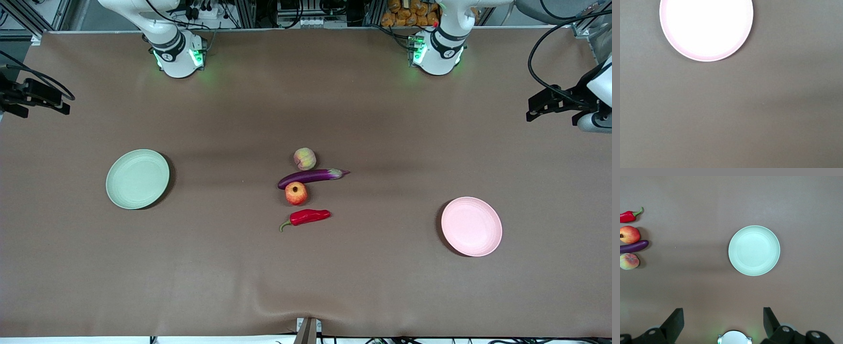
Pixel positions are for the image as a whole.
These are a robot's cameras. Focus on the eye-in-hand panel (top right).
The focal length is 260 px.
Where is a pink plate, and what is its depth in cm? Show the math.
Position in the image: (707, 12)
Edge pixels: (659, 12), (753, 12)
Apparent span = 753 − 659 = 94 px
Real span ≈ 20.1 cm
Distance = focal length × real span / apparent span = 260 × 20.1 / 94 = 55.6 cm
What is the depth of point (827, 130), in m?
0.626
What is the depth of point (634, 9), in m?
0.568
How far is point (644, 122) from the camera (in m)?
0.628
